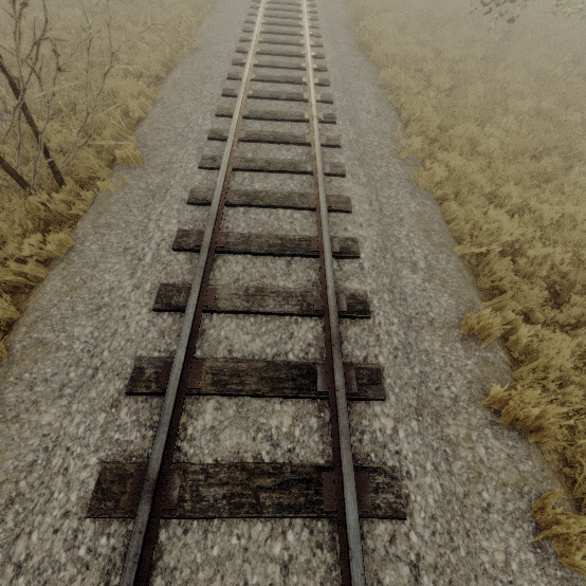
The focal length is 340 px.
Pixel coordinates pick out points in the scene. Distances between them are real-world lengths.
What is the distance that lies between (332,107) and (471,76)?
577 centimetres

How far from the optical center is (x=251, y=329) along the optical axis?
3.77m

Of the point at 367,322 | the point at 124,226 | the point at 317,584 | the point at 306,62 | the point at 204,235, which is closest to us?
the point at 317,584

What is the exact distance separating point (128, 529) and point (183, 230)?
3421 millimetres

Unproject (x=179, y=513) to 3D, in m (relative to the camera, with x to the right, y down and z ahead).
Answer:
(-0.88, 1.71, 2.58)

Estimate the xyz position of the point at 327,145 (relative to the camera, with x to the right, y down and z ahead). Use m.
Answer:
(0.65, -2.78, 6.46)

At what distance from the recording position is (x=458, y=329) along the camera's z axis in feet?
13.6

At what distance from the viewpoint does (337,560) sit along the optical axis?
2.49 metres

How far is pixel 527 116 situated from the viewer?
8.70m

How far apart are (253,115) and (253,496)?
6844mm

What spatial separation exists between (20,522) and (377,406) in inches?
124

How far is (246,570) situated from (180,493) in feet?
2.45

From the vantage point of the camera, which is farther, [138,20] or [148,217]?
[138,20]

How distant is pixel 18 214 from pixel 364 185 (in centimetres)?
535

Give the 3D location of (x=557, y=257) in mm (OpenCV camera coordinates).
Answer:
(3954, -523, 5066)

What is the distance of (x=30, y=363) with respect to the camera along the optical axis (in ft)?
11.5

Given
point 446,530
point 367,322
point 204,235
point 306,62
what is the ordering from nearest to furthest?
point 446,530 < point 367,322 < point 204,235 < point 306,62

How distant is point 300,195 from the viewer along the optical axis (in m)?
5.36

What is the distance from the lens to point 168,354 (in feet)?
11.5

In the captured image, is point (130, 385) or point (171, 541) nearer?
point (171, 541)

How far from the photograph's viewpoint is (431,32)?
13.0 metres

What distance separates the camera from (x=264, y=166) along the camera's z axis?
19.1ft

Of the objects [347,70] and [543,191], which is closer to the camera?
[543,191]
